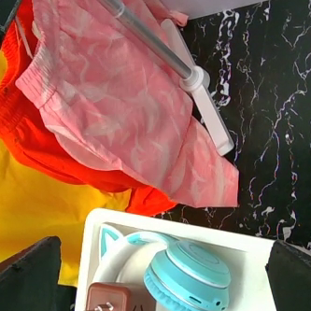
How far is the headphones at x=189, y=281 displaced sideways from the gripper fingers? Answer in a sentence. -> That's 2.4cm right.
Along the gripper's pointing direction, would the headphones at x=189, y=281 lie beyond a 2.8cm advance? -> Yes.
